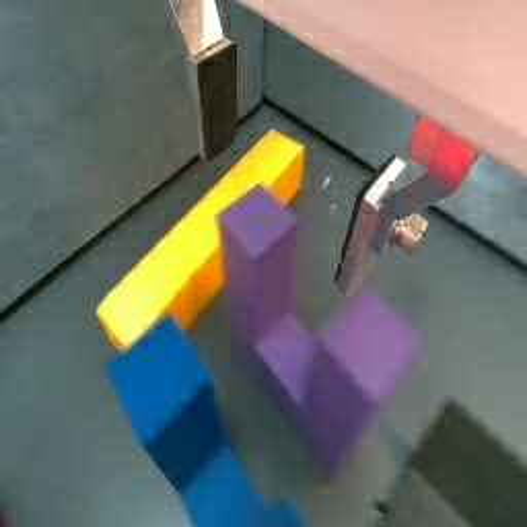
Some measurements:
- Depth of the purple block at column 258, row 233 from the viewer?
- Looks like 0.160 metres.
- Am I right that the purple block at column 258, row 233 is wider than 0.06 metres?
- No.
